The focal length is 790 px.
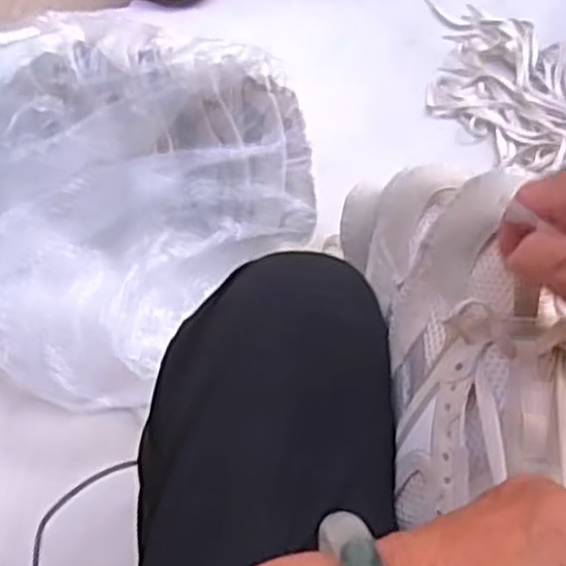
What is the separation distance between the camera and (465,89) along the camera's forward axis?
998mm

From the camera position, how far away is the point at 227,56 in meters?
0.84

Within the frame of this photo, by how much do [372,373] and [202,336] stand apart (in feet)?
0.32

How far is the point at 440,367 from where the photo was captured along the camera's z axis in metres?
0.40

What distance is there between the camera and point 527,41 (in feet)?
3.37

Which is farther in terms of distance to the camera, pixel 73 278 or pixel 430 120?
pixel 430 120

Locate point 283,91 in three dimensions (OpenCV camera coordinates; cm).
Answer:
(0.1, -20.3, 82.8)

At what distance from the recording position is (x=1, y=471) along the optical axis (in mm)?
839

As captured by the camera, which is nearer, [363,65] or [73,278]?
[73,278]

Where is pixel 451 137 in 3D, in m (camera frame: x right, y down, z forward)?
(0.207, -0.179, 0.968)

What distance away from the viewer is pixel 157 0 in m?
1.07

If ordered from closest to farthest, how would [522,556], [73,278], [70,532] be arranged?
[522,556] < [70,532] < [73,278]

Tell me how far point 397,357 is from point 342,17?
2.452 ft

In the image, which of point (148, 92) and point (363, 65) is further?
point (363, 65)

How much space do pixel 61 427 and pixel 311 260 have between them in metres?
0.51

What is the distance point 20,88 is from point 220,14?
329 mm

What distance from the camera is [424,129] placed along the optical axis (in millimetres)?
977

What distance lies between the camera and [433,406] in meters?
0.39

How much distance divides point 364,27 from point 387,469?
79.2 centimetres

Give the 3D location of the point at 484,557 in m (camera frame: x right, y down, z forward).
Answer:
(0.061, 0.083, 0.245)

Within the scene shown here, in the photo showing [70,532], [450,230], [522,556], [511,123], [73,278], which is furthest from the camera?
[511,123]

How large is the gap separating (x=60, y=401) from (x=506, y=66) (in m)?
0.68

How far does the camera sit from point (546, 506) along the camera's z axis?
261 mm
